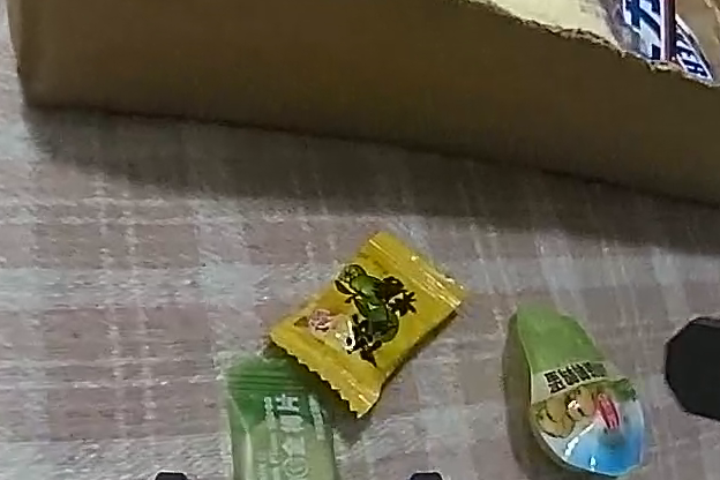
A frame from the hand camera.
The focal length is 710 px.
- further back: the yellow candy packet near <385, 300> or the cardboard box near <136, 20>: The yellow candy packet
